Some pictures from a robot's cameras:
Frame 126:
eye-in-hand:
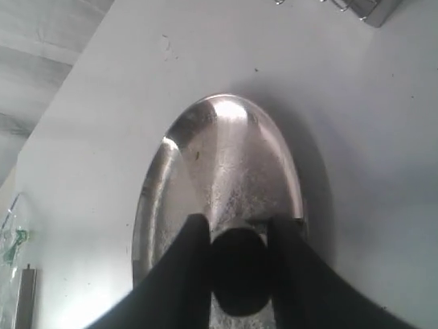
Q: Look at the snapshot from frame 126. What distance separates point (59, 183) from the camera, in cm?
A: 75.2 cm
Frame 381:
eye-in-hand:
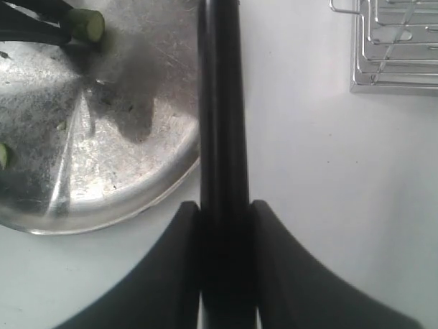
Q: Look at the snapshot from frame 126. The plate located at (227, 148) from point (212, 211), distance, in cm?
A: 5.8 cm
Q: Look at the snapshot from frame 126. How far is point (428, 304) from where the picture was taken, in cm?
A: 21.7 cm
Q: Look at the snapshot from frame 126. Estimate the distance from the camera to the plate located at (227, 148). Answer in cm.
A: 36.2 cm
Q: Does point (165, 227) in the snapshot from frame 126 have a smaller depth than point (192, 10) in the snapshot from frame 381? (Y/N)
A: N
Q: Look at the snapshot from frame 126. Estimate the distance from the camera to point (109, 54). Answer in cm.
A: 68.9 cm
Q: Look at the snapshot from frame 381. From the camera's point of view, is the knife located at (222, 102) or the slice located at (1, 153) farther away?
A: The slice
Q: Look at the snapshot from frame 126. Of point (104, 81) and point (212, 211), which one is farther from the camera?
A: Point (104, 81)
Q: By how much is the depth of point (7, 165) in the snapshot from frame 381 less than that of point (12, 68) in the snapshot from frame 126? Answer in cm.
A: 68.6 cm
